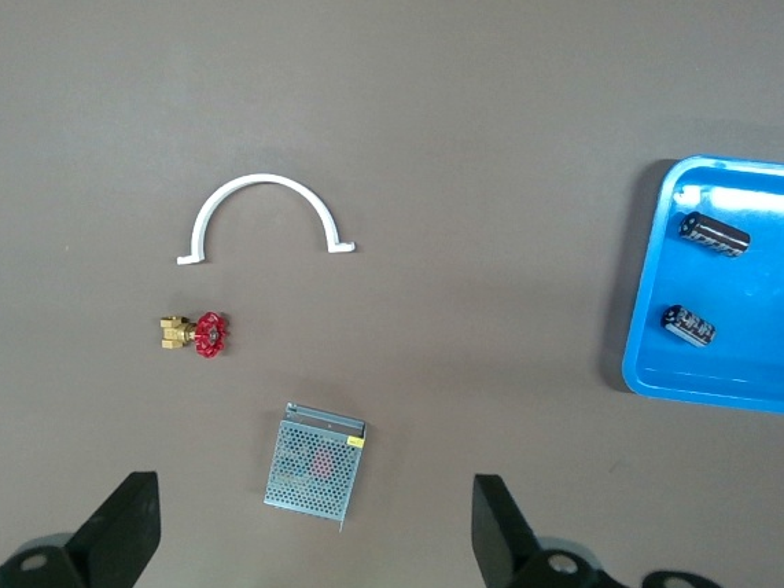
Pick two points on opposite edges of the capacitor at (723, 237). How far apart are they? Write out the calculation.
True size ≈ 6.9 cm
Edges: (683, 221), (747, 247)
Size in the image = √((747 − 683)² + (247 − 221)²) = 69 px
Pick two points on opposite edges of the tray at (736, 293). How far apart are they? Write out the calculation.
True size ≈ 26.2 cm
Edges: (701, 402), (729, 158)
Size in the image = √((729 − 701)² + (402 − 158)²) = 246 px
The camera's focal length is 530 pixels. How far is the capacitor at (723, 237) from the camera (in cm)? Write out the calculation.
Distance from the camera = focal length × true size / size in the image = 530 × 6.9 / 69 = 53.0 cm
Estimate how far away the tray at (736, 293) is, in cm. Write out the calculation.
Distance from the camera = focal length × true size / size in the image = 530 × 26.2 / 246 = 56.4 cm
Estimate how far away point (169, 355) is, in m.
0.645
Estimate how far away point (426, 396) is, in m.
0.636
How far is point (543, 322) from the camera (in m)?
0.614
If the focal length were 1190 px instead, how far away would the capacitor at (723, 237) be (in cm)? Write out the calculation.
Distance from the camera = focal length × true size / size in the image = 1190 × 6.9 / 69 = 119.0 cm
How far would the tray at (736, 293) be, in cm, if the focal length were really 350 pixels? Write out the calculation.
Distance from the camera = focal length × true size / size in the image = 350 × 26.2 / 246 = 37.3 cm
